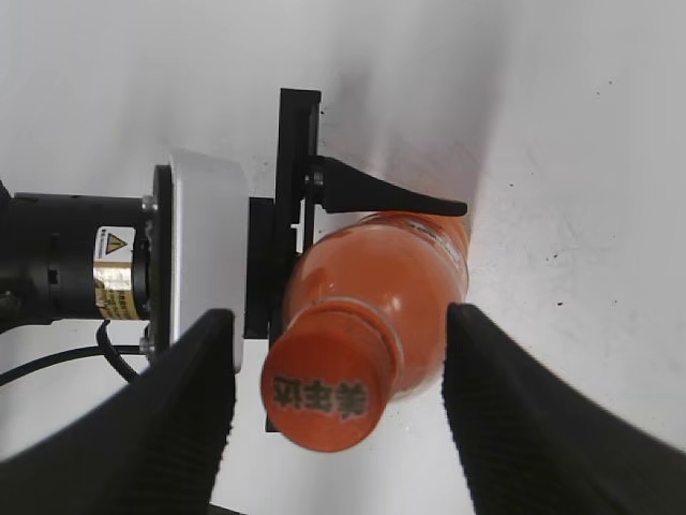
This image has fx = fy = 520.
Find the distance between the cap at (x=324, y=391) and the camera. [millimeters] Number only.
112
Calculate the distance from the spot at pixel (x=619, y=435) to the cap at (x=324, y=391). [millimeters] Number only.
58
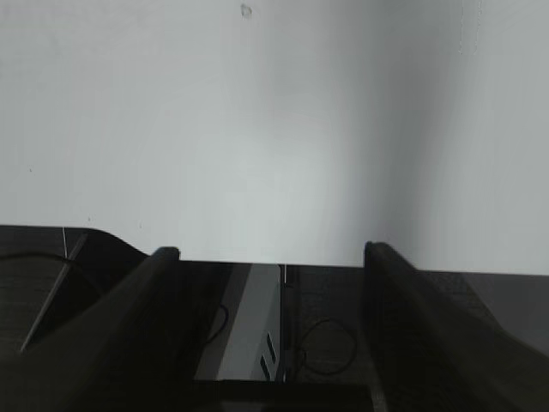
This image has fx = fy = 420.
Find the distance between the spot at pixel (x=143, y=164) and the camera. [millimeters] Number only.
314
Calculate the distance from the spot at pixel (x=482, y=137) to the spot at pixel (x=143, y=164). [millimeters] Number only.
239
